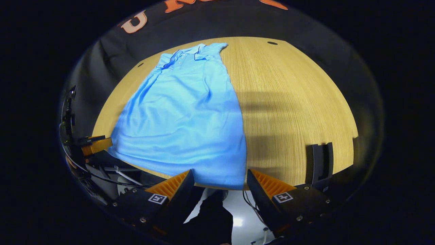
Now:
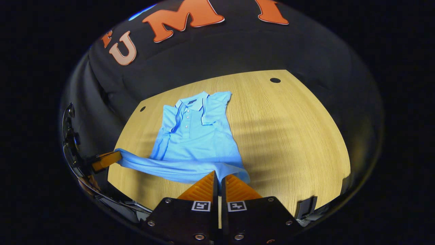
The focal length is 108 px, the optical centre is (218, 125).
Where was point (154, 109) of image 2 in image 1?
[151, 63]
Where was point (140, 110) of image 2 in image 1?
[138, 66]
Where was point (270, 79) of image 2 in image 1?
[268, 42]
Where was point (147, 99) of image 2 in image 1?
[146, 58]
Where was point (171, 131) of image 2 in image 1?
[163, 67]
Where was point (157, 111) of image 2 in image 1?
[153, 63]
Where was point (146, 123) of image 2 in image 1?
[141, 72]
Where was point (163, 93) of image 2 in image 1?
[163, 51]
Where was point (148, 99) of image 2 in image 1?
[147, 58]
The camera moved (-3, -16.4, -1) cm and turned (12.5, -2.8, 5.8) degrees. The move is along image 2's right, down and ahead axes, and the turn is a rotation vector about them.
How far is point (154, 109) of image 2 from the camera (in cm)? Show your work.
Match in image 1: (151, 63)
Lens distortion: too large to triangulate
Depth ~ 53.6 cm
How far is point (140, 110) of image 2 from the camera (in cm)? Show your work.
Match in image 1: (138, 66)
Lens distortion: too large to triangulate
Depth ~ 60.5 cm
